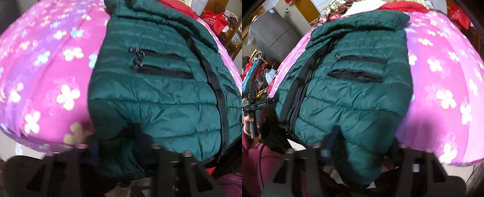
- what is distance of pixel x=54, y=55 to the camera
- about 17.3 centimeters
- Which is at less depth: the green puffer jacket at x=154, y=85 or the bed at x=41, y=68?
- the green puffer jacket
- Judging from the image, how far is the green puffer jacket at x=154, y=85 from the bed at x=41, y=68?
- about 20.2 centimeters
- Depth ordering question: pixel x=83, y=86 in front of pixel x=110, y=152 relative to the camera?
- no
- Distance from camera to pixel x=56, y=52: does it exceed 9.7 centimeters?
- yes
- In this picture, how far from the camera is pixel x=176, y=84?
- about 13.8 centimeters
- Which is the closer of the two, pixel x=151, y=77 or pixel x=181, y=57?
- pixel x=151, y=77
